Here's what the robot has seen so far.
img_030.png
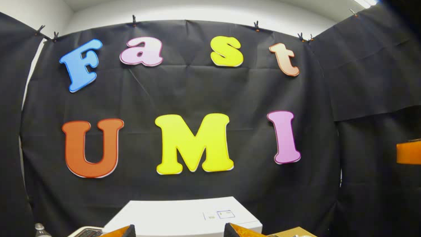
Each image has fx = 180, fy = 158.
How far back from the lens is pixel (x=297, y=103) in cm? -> Roughly 88.8 centimeters.
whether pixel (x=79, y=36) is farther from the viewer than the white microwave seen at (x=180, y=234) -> Yes.
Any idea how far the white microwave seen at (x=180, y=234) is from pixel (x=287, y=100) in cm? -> Roughly 85.2 centimeters.
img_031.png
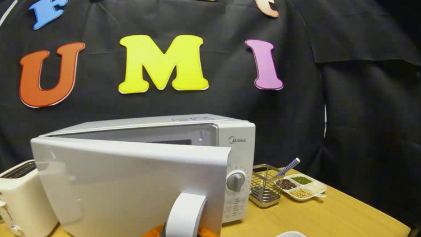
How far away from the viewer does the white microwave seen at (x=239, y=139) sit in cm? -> Roughly 29.2 centimeters.
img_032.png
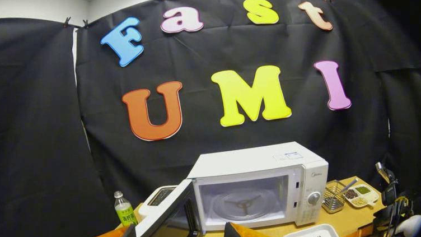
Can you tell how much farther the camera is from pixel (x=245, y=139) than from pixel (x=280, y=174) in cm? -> Roughly 37.3 centimeters.
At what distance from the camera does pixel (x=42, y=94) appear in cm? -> Roughly 55.5 centimeters.
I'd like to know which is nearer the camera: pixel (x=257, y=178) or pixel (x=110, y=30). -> Pixel (x=257, y=178).
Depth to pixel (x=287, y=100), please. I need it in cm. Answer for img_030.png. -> Roughly 89.3 centimeters.
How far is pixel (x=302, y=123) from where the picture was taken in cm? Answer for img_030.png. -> Roughly 86.1 centimeters.
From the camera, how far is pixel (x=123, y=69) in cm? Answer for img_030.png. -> Roughly 77.0 centimeters.
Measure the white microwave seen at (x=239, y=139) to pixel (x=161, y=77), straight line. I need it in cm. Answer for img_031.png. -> Roughly 47.0 centimeters.
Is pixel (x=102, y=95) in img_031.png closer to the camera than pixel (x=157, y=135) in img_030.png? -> Yes.
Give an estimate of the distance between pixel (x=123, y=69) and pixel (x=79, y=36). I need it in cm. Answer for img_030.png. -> Roughly 43.8 centimeters.
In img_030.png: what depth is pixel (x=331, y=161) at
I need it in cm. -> Roughly 82.0 centimeters.
